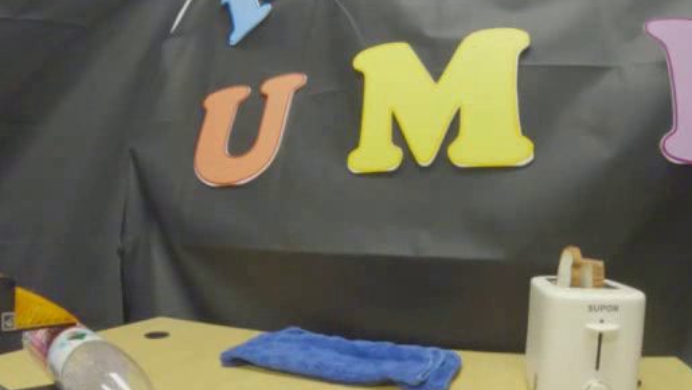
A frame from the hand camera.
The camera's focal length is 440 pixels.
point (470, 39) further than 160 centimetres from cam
No.
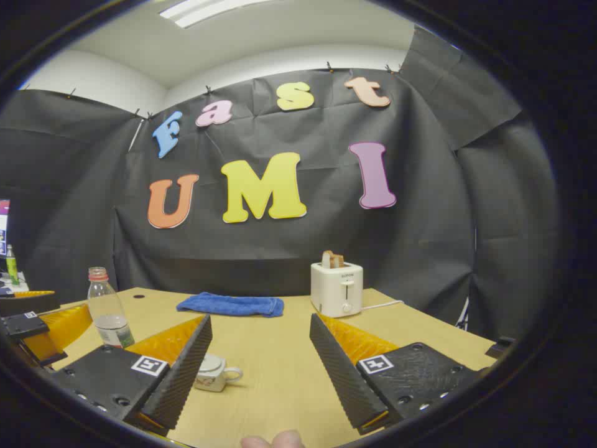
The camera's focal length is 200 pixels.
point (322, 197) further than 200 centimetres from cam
No.
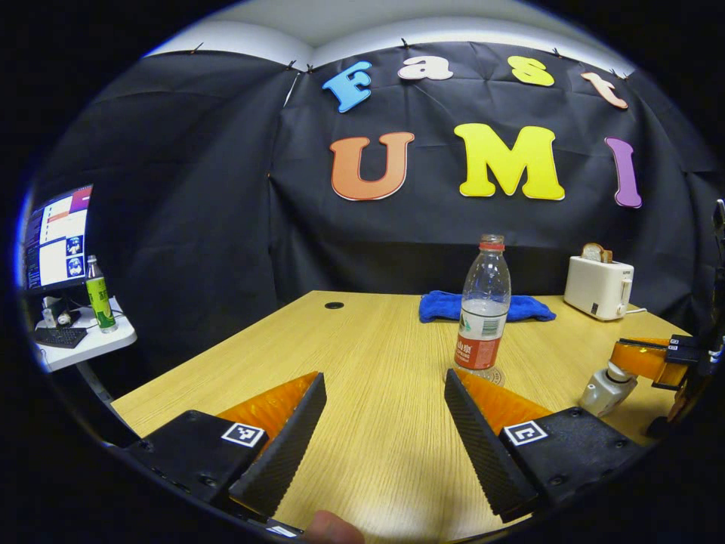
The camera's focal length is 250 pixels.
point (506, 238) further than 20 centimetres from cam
Yes.
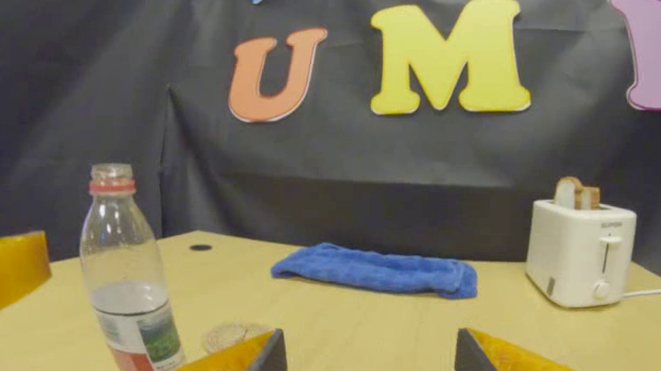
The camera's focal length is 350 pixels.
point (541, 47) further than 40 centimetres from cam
Yes.
